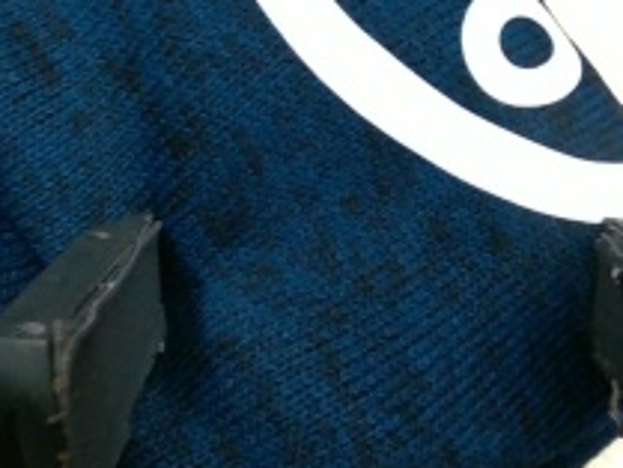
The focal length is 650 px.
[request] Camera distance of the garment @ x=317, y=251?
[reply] 10.7 cm
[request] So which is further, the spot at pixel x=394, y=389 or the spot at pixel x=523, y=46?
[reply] the spot at pixel x=523, y=46
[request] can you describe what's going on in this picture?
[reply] a close-up of dark blue knitted fabric with darker flecks fills most of the view. part of a white printed design shows at the upper right, and two dark, worn gripper fingers come in from the left and right edges.
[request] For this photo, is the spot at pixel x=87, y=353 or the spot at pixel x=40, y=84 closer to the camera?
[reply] the spot at pixel x=87, y=353
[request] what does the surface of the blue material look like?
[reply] it has fine knitted ribs with dark mottled flecks scattered over it.
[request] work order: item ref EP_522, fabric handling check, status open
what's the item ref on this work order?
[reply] the item ref is EP_522.
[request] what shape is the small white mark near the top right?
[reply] a rounded ring
